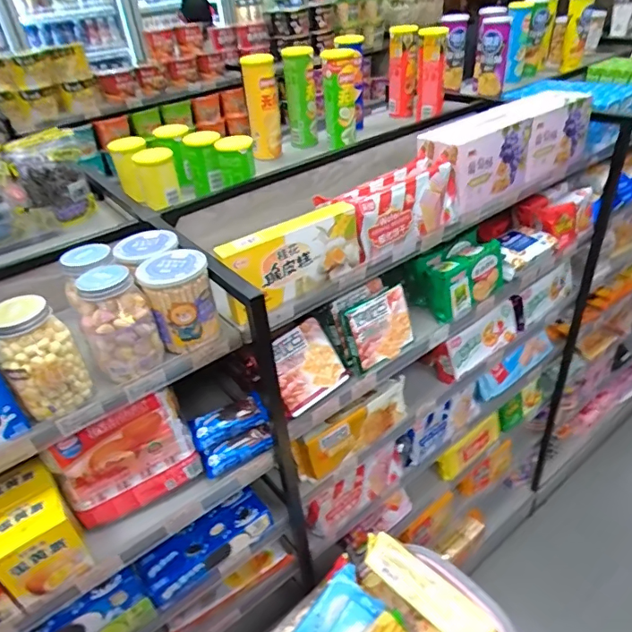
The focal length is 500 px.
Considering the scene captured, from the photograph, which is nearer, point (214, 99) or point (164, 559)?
point (164, 559)

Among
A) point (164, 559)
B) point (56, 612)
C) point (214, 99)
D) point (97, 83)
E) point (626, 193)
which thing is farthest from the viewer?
point (214, 99)

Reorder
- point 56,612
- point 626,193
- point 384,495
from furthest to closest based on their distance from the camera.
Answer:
point 626,193
point 384,495
point 56,612

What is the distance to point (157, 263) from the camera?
65.0 centimetres

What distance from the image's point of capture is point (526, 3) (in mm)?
1497

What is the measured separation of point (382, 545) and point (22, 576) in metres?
0.55

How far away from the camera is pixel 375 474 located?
1.01m

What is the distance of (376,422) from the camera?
92.6 cm

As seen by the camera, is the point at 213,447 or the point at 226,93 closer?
the point at 213,447

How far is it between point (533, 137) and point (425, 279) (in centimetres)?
35.2

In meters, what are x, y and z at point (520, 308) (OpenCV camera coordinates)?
(0.472, -0.018, 1.148)

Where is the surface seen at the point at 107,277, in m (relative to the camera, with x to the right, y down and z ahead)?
(-0.249, -0.046, 0.595)

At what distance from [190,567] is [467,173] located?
799mm

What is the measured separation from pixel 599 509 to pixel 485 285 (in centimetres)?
154.8

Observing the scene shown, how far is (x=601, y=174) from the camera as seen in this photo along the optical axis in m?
1.19

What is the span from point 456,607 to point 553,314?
2.407ft

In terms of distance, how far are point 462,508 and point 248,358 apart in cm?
94.5

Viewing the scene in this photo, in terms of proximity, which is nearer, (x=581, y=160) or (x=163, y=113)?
(x=581, y=160)

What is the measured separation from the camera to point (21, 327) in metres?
0.53

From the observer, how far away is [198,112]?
7.136ft

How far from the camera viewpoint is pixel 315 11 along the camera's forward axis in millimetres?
2312

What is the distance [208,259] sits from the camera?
63.3cm

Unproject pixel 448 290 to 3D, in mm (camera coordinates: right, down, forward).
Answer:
(244, -47, 913)
